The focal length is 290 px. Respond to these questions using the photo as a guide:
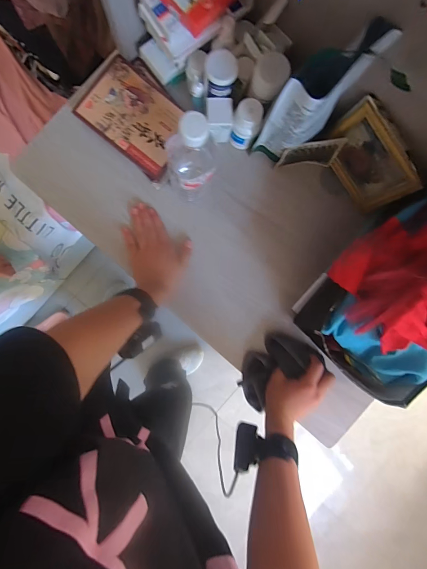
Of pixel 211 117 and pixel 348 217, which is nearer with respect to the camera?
pixel 211 117

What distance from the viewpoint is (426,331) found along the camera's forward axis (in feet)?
1.434

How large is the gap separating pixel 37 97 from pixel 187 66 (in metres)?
0.495

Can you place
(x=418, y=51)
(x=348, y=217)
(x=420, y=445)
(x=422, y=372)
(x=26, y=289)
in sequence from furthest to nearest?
1. (x=420, y=445)
2. (x=26, y=289)
3. (x=348, y=217)
4. (x=422, y=372)
5. (x=418, y=51)

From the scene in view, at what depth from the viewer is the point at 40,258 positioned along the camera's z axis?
2.756ft

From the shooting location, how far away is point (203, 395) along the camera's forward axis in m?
1.224

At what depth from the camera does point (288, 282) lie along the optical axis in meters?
0.569

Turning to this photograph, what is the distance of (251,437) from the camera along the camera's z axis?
0.470m

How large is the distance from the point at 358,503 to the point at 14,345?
6.345ft

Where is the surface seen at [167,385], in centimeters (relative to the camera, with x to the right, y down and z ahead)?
(-12.7, 28.2, 81.7)

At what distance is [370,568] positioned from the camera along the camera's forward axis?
1.496 metres

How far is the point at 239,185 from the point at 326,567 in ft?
6.673

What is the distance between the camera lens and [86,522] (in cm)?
17.0

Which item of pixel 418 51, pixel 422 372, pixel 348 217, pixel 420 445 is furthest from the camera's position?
pixel 420 445

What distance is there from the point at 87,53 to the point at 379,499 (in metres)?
2.133

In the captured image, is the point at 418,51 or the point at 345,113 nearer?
the point at 418,51

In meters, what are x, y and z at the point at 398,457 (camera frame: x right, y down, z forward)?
(0.917, 0.854, 1.446)

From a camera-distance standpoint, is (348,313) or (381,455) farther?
(381,455)

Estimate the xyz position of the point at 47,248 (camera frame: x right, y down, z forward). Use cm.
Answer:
(-48.1, -10.5, 85.0)

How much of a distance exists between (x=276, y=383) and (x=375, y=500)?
1546mm

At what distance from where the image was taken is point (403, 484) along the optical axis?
145.9cm

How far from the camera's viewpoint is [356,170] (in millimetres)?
518

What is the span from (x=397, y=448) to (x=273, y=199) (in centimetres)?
152.8
